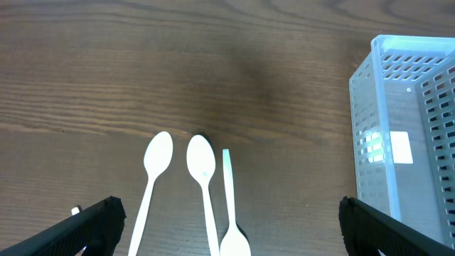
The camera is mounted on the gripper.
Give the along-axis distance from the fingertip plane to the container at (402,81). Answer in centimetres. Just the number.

27

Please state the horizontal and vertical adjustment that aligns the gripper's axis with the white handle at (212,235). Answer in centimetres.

left by 2, down by 18

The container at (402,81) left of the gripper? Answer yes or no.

no

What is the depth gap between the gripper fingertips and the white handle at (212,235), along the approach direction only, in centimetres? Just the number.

13

